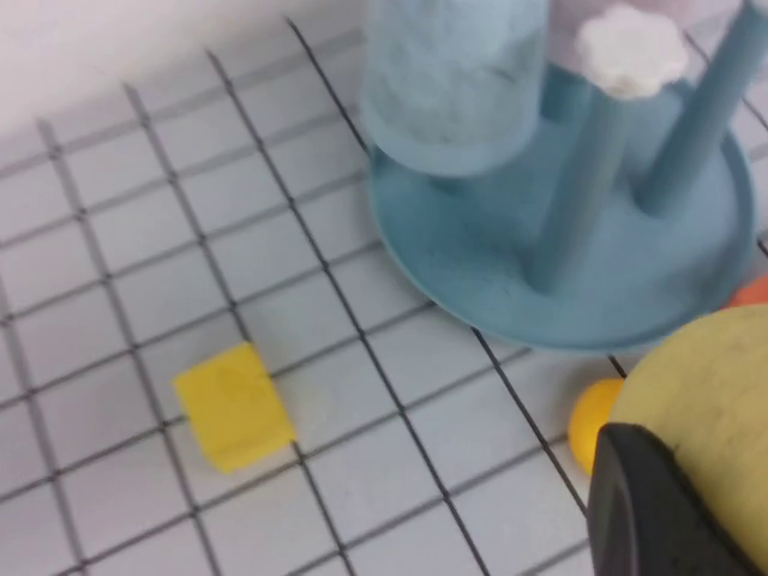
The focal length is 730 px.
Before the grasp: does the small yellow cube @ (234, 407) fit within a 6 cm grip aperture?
yep
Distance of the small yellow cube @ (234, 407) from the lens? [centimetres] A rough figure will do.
29 cm
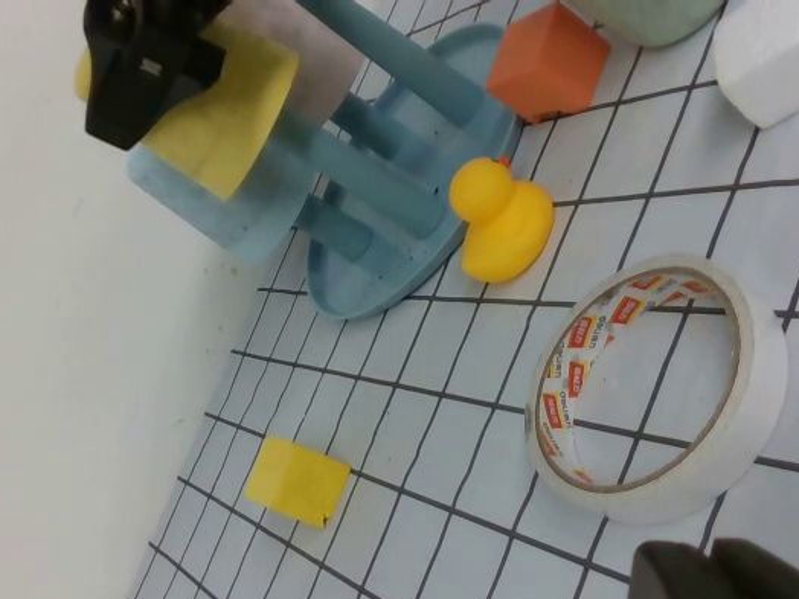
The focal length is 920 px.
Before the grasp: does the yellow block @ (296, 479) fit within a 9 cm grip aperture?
yep
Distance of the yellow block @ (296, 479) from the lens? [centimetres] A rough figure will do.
46 cm
